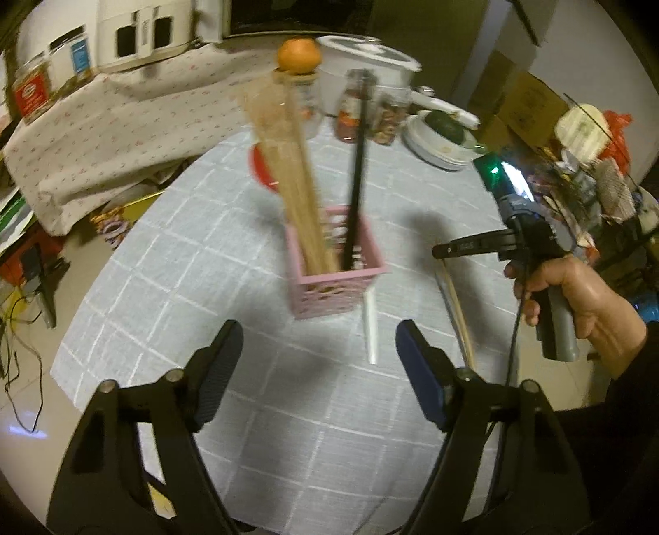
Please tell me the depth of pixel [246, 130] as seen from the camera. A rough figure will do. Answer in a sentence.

Its depth is about 44 centimetres.

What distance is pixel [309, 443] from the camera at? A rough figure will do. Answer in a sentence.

Its depth is about 20 centimetres.

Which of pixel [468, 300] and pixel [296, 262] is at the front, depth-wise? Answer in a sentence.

I'd say pixel [296, 262].

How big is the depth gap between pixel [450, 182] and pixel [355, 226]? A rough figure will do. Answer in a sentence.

Pixel [450, 182] is 23 centimetres farther back.

